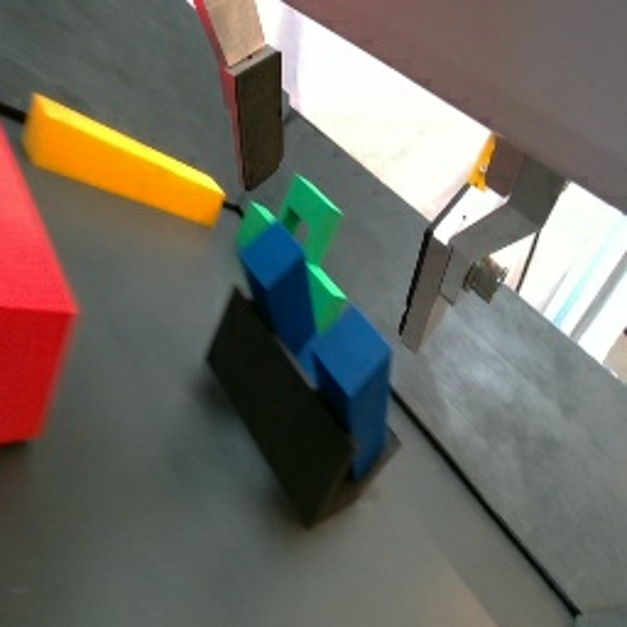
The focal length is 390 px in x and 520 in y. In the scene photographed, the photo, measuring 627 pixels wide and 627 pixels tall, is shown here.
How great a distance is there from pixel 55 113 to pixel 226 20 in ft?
0.919

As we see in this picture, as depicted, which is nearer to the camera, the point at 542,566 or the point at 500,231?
the point at 500,231

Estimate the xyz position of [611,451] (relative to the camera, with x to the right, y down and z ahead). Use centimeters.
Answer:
(31.0, 10.3, 38.6)

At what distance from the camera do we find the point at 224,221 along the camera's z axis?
53.1cm

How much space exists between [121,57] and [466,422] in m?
0.504

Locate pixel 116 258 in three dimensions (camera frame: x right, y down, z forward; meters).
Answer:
(-0.149, -0.034, 0.300)

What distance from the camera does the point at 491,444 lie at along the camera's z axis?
1.307 feet

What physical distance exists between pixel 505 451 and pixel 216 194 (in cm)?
38.9

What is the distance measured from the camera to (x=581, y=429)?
0.399 m

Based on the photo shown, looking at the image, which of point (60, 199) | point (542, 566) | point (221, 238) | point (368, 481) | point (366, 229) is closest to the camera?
point (368, 481)

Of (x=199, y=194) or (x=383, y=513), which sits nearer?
(x=383, y=513)

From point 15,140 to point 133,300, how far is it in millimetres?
184

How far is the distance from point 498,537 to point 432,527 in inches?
3.93

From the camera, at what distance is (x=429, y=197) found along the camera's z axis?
659 millimetres

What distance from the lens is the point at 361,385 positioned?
0.187m

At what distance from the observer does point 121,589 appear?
0.463ft

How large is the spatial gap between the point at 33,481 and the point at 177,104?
0.452m

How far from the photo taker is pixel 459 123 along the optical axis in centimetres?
63.0

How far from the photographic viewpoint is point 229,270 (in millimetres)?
419

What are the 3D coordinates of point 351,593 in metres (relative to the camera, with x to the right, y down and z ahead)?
(0.024, 0.112, 0.204)

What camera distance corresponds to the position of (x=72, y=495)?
154 millimetres

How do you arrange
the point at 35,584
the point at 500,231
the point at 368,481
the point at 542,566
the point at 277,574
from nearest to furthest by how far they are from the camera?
1. the point at 500,231
2. the point at 35,584
3. the point at 277,574
4. the point at 368,481
5. the point at 542,566
